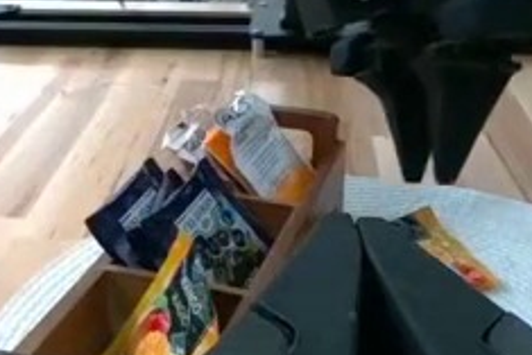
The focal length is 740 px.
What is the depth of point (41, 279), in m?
0.40
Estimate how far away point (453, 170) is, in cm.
42.0
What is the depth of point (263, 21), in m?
0.78
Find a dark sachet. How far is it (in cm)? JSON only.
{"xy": [130, 204], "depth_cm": 32.9}
